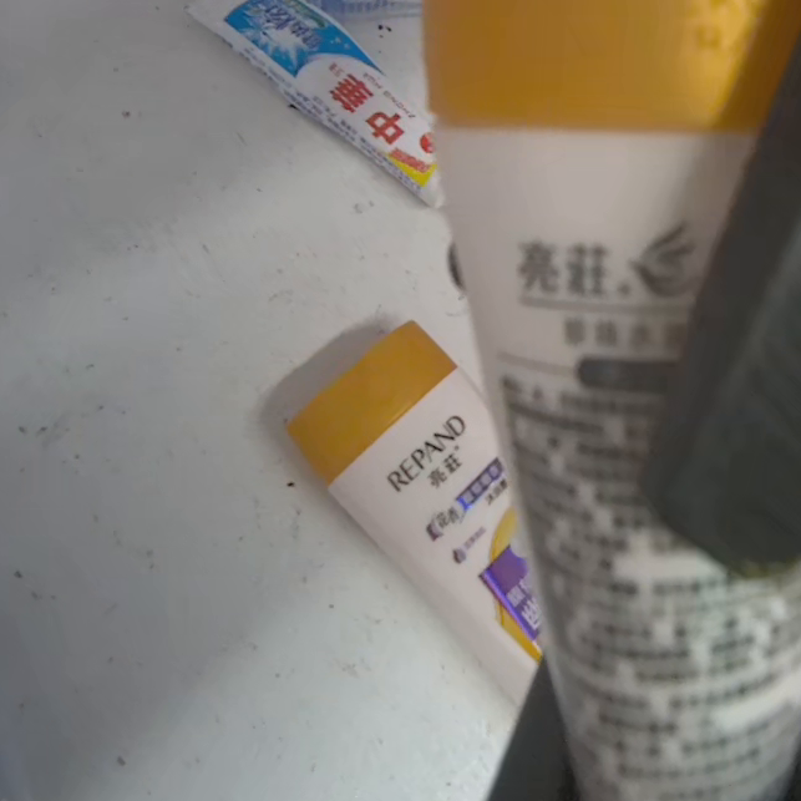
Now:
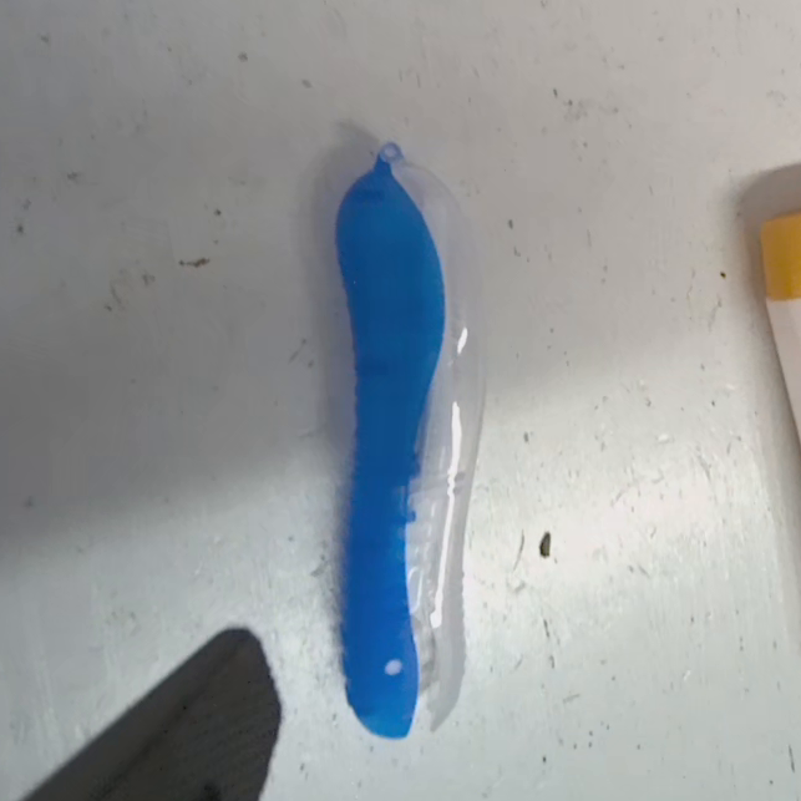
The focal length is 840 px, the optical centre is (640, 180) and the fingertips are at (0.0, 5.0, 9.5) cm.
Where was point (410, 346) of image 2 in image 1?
out of view
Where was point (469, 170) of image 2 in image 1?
out of view
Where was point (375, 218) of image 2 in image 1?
out of view
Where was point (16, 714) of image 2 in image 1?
out of view
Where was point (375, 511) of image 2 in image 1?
out of view
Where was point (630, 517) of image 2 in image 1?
[280, 766]
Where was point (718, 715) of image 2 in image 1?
out of view
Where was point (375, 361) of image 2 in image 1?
out of view
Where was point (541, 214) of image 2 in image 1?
[50, 546]
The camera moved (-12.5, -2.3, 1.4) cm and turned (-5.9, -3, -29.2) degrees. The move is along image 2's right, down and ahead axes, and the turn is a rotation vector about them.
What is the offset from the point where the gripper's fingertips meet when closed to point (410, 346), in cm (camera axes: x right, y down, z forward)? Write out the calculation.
Same point in image 1: out of view, so can't triangulate
Estimated depth ~ 16.8 cm
Right of the camera ~ -4.6 cm
Down from the camera ~ 3.1 cm
From the fingertips = (right, down, depth) - fingertips = (-4.6, 3.1, 16.8) - (0.0, 5.0, 9.5) = (-4.6, -1.9, 7.3) cm
Between the fingers? no
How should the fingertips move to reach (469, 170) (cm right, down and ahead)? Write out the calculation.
Same point in image 1: out of view, so can't triangulate
Estimated depth ~ 18.9 cm
Right of the camera = (x - centre x) * depth / focal length = (469 - 640) * 18.9 / 840 = -3.8 cm
Down from the camera = (y - centre y) * depth / focal length = (170 - 180) * 18.9 / 840 = -0.2 cm
From the fingertips = (right, down, depth) - fingertips = (-3.8, -0.2, 18.9) - (0.0, 5.0, 9.5) = (-3.8, -5.2, 9.4) cm
Between the fingers? no
